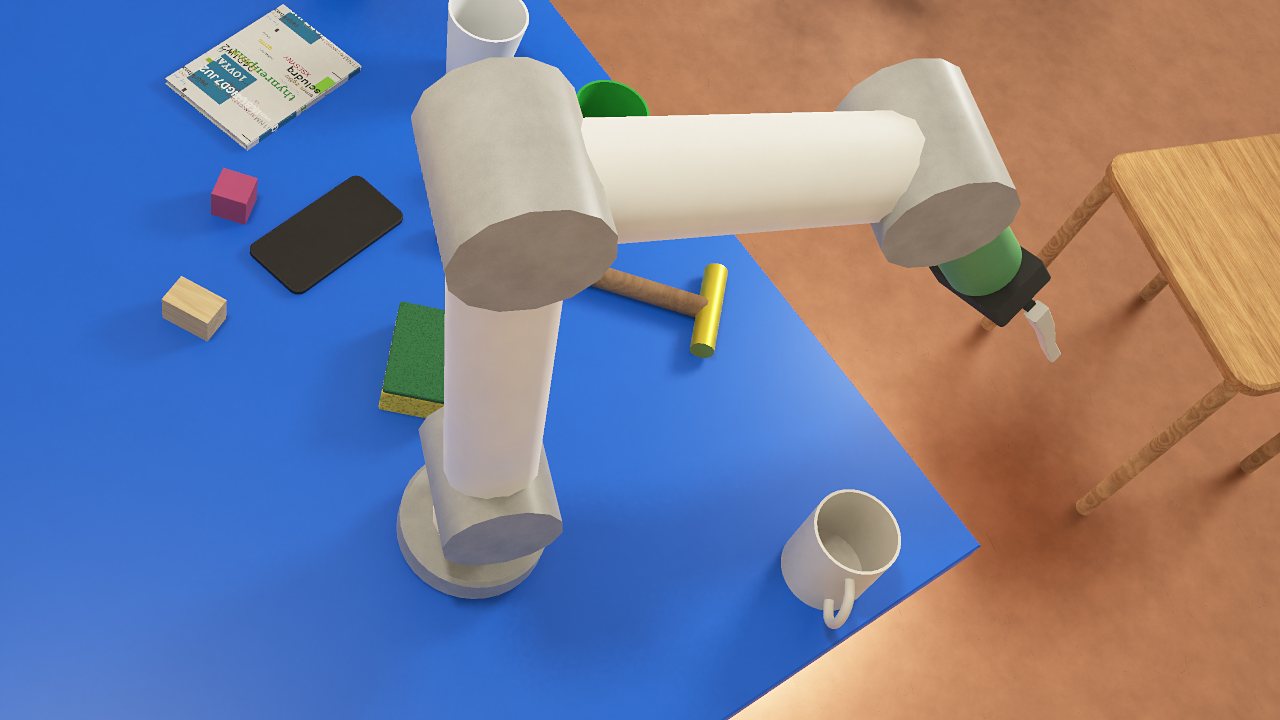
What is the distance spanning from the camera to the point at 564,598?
1.319m

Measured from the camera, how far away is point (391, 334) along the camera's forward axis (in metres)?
1.419

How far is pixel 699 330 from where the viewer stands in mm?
1494

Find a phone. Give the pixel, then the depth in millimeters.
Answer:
[326,234], 1452 millimeters

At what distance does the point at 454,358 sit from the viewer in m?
1.004

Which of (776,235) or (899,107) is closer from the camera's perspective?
(899,107)

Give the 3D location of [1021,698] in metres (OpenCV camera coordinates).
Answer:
(0.595, 0.528, 2.180)

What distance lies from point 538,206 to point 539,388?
0.263m

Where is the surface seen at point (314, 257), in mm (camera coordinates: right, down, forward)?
(-334, -105, 1433)

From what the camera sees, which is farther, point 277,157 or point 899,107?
point 277,157

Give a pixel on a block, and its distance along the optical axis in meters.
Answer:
(234, 196), 1.413 meters

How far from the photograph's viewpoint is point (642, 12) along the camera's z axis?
108.40 inches

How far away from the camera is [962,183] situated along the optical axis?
98.6 centimetres

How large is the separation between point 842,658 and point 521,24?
1.103 m

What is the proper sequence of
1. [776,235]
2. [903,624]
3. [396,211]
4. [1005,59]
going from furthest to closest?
1. [1005,59]
2. [776,235]
3. [903,624]
4. [396,211]

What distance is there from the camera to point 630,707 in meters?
1.281

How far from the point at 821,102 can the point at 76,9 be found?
61.84 inches

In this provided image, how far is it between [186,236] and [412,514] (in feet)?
1.276

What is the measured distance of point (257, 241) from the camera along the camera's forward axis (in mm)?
1425
